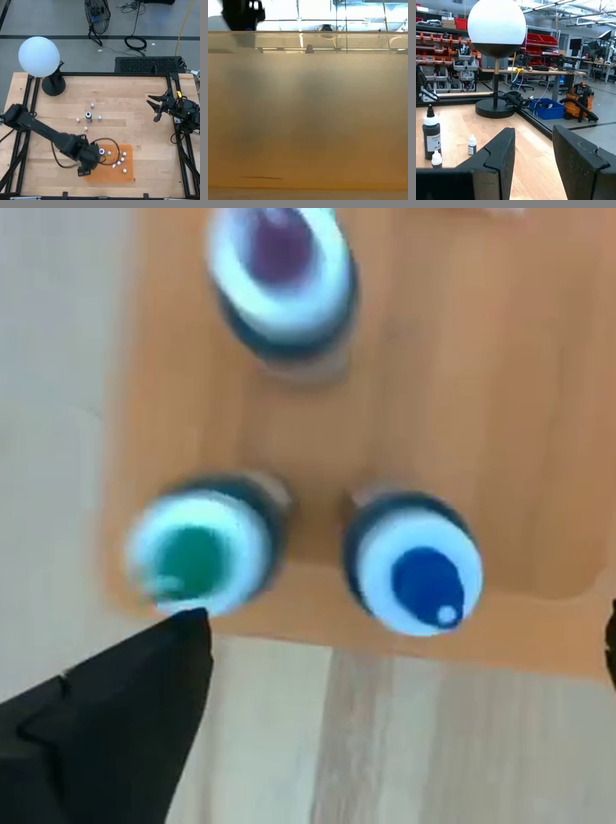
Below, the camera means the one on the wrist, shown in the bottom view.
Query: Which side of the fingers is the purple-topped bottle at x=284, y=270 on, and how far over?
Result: Left by 25 mm
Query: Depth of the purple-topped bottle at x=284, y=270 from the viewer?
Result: 117 mm
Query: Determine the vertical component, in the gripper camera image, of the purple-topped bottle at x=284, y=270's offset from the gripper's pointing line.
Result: Up by 65 mm
